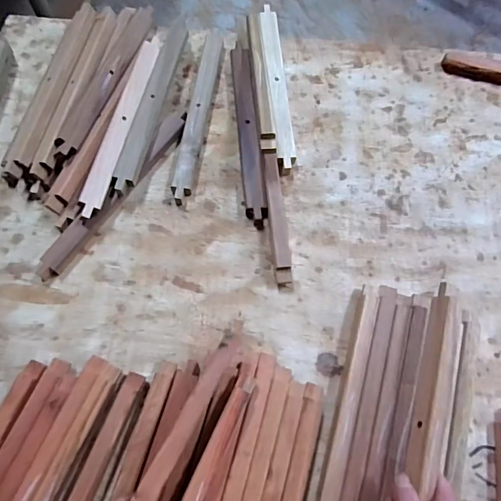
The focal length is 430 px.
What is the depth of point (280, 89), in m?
0.655
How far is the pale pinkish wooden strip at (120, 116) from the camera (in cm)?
61.9
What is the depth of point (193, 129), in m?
0.649
